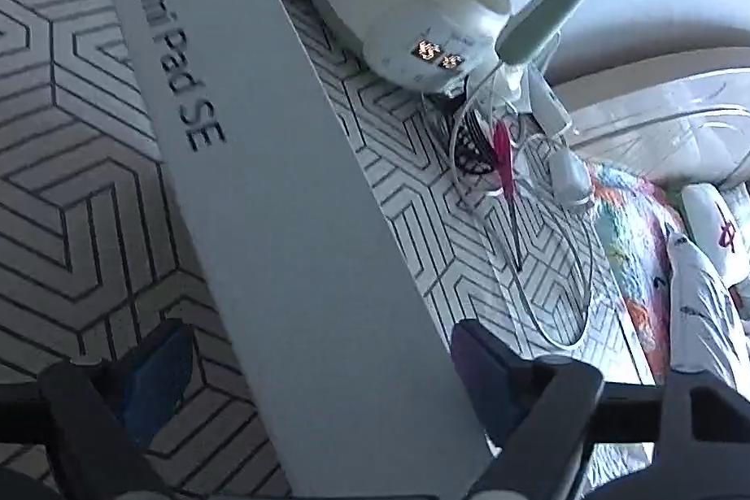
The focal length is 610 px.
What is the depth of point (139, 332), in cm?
26.4
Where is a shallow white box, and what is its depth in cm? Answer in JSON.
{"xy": [343, 355], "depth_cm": 12.2}
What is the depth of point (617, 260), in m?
1.066
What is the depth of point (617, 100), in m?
0.983
